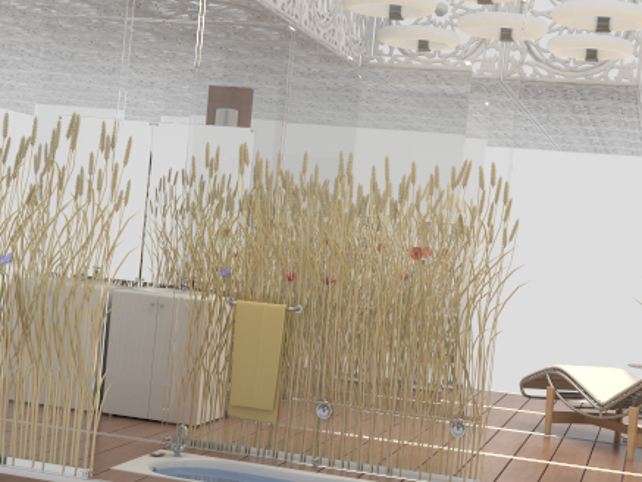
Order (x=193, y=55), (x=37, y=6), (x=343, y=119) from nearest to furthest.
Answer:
(x=37, y=6) < (x=343, y=119) < (x=193, y=55)

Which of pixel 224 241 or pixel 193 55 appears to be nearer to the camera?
pixel 224 241

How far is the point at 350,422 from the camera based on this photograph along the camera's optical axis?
23.2ft

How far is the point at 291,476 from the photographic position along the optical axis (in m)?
6.86

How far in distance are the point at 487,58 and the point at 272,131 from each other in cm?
123

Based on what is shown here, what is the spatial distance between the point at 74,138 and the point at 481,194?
2171mm

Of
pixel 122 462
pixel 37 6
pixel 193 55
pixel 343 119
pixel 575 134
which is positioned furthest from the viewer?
pixel 575 134

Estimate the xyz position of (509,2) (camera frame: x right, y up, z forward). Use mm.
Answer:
(980, 1249, 6906)

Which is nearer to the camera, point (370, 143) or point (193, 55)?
point (370, 143)

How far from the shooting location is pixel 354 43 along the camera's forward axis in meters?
7.11

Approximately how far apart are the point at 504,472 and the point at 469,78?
228 centimetres

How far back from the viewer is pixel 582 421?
31.0ft

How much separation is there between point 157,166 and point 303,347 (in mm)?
2134

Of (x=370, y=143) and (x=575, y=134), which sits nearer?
(x=370, y=143)

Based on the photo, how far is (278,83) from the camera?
7.21m

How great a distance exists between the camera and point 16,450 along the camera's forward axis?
20.3ft

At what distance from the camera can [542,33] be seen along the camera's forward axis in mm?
10417

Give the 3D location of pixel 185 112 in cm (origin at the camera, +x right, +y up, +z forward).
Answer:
(-90, 86, 867)

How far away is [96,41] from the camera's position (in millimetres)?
6130

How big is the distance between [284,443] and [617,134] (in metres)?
9.83

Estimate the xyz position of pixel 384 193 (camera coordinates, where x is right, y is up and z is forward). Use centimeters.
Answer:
(34, 26, 705)

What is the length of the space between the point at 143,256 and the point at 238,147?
174 cm

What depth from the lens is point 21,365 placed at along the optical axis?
6193mm
